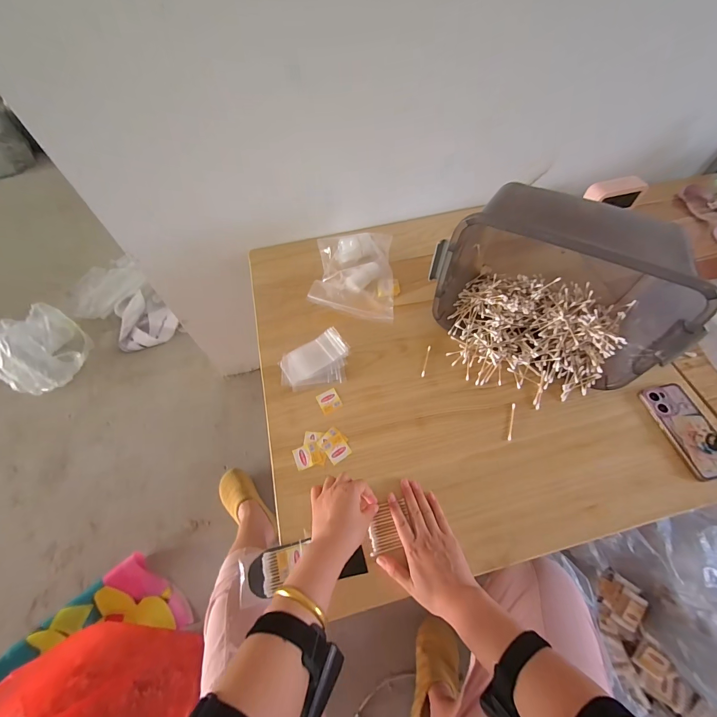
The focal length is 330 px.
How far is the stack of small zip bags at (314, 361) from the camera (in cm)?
66.2
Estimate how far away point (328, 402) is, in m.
0.631
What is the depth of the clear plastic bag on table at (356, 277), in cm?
76.3
